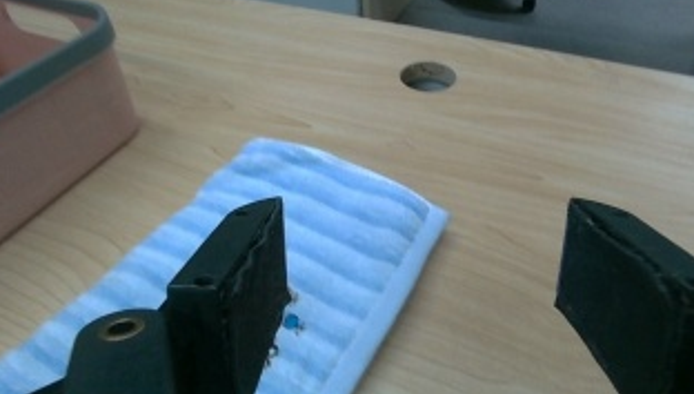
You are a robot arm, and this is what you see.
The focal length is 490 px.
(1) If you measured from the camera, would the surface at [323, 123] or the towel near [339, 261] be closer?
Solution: Closer: the towel near [339, 261]
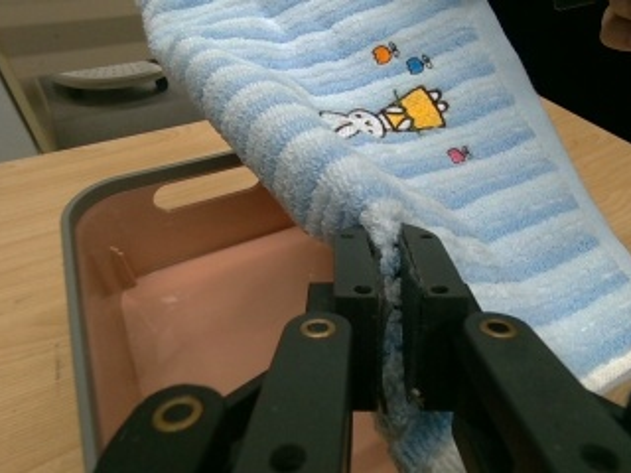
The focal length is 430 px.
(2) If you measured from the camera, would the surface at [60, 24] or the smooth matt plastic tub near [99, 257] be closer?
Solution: Closer: the smooth matt plastic tub near [99, 257]
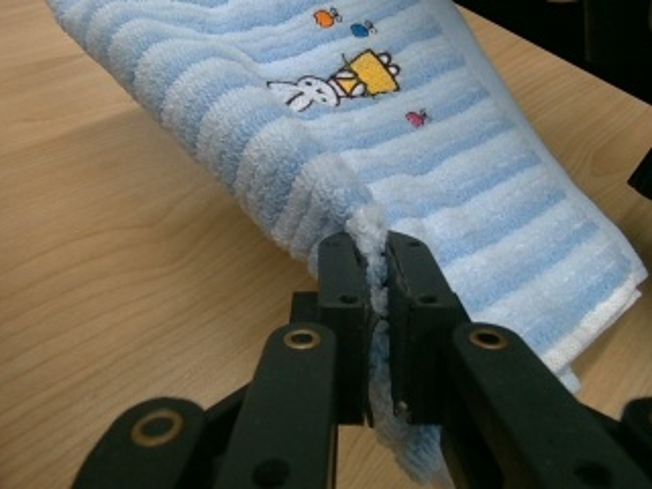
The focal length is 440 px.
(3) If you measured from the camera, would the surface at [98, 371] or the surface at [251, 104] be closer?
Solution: Closer: the surface at [251, 104]
